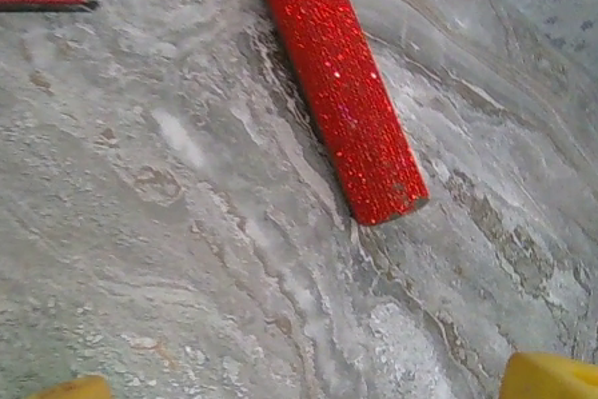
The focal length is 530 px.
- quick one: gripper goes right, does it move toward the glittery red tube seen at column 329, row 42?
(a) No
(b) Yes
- b
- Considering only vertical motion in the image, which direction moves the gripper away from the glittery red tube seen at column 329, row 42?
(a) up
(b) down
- b
